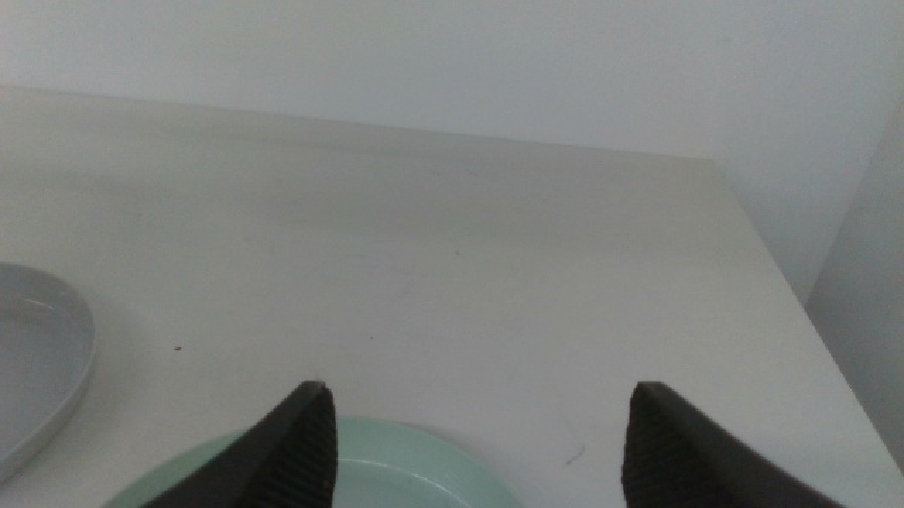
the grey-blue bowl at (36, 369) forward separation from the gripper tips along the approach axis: 0.183 m
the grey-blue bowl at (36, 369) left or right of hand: Left
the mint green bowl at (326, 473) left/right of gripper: Left
